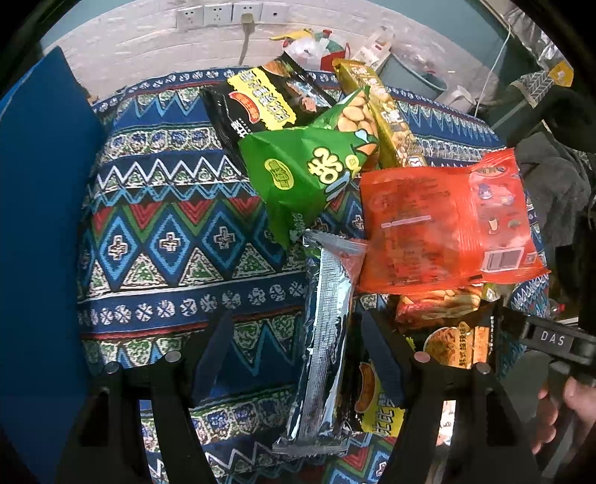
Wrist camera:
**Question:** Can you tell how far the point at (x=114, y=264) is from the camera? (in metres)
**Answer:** 0.108 metres or so.

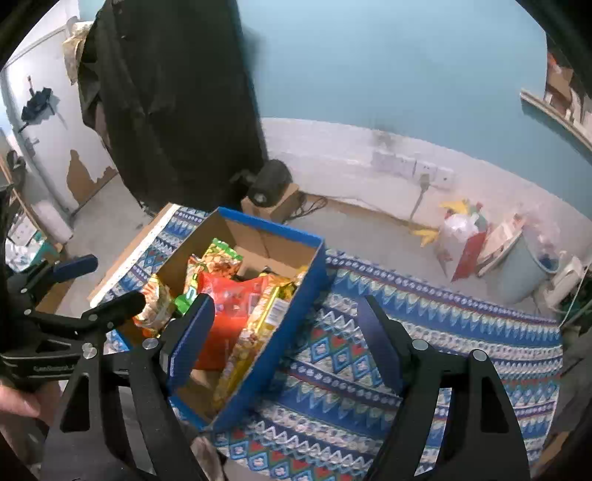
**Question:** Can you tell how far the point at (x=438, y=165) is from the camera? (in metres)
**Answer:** 0.669 metres or so.

